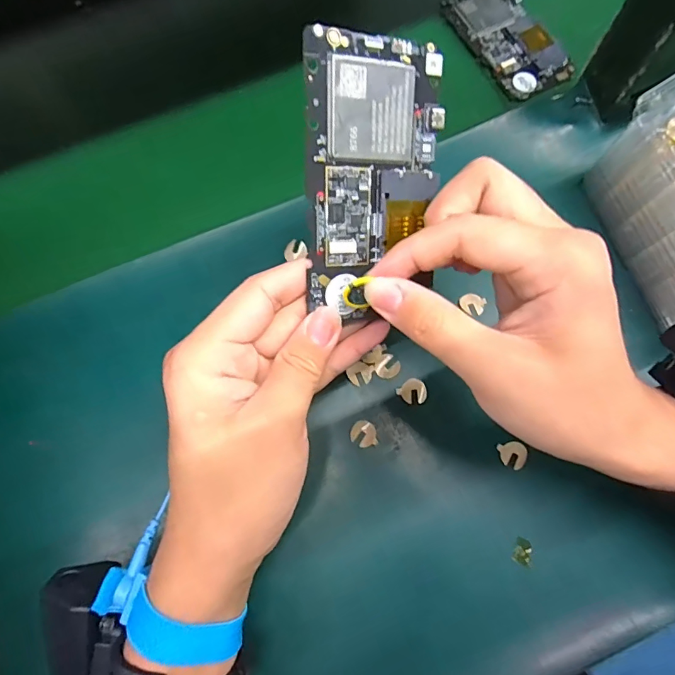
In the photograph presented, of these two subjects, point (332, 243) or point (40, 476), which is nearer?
point (332, 243)

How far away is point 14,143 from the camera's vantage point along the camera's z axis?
528 millimetres

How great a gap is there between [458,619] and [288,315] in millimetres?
216

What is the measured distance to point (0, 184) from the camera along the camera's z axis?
0.42 metres

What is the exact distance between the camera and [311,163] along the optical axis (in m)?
0.20

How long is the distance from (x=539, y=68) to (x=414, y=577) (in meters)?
0.42

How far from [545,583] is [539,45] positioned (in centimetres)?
42.6

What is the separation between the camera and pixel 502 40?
0.39 meters

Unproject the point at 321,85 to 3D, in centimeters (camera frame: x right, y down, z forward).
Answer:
(-0.7, -10.7, 18.8)

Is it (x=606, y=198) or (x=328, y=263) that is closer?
(x=328, y=263)

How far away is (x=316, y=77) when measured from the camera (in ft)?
0.61

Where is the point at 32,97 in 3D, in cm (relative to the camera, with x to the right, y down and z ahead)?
(-35.9, -28.3, 52.3)

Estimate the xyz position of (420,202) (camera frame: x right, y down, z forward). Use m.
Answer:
(0.040, -0.065, 0.214)

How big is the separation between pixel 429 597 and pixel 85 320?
0.30 metres

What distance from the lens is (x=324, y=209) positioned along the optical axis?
7.95 inches

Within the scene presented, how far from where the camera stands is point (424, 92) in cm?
20.5

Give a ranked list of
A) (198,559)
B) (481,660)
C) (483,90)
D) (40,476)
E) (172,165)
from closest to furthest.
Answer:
(198,559), (481,660), (40,476), (483,90), (172,165)

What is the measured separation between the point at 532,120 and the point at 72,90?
1.749ft

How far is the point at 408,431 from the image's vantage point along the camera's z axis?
30.4 cm

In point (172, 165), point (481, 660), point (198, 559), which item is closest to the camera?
point (198, 559)

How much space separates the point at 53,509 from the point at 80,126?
1.604 feet

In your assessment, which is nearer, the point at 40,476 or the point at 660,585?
the point at 660,585

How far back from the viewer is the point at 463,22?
0.40 meters
